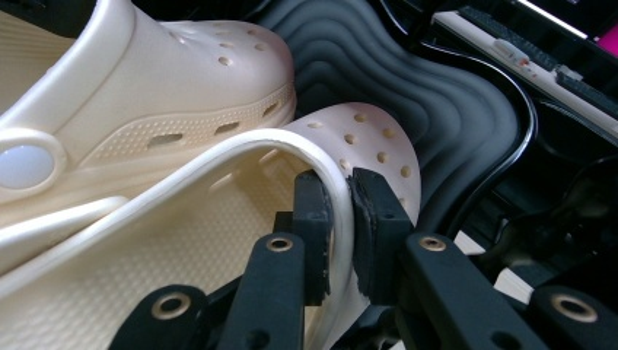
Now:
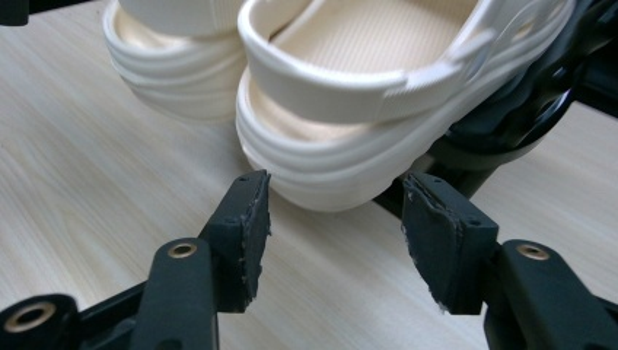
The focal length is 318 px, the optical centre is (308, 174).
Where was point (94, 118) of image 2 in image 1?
out of view
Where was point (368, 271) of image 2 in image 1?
out of view
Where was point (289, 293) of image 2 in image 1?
out of view
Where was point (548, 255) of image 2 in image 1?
on the gripper
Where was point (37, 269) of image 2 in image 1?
out of view
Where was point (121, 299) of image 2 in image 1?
on the gripper
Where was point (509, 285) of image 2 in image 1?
on the gripper
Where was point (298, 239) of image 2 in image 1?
out of view
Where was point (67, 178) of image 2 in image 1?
out of view
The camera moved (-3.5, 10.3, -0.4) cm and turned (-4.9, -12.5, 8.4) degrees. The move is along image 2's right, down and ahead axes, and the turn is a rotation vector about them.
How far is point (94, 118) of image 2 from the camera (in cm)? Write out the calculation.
In image 1: out of view, so can't triangulate
Depth by eye ≈ 30.1 cm
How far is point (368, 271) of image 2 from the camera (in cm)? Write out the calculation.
In image 1: out of view, so can't triangulate
Depth by eye ≈ 23.8 cm
